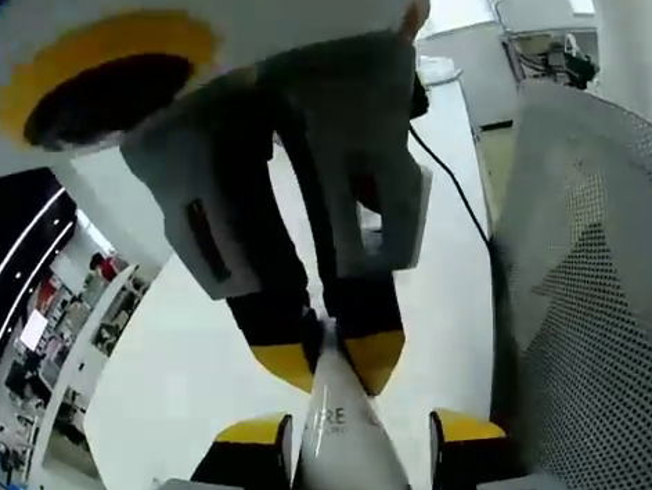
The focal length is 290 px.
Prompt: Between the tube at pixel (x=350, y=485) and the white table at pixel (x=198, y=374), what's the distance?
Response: 414 millimetres

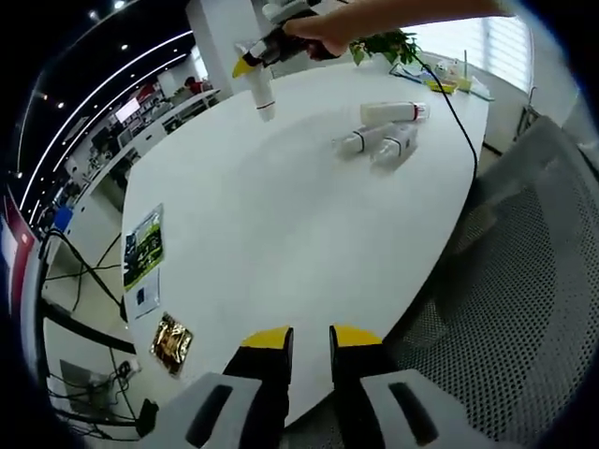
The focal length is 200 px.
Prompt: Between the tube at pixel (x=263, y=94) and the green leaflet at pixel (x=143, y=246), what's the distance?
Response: 352 millimetres

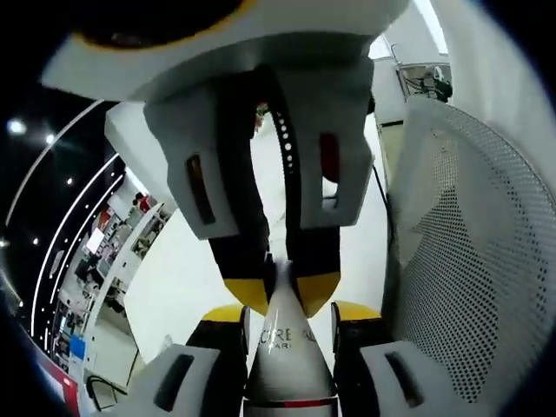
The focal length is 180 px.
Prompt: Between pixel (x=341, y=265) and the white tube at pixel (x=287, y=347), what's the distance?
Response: 198 millimetres

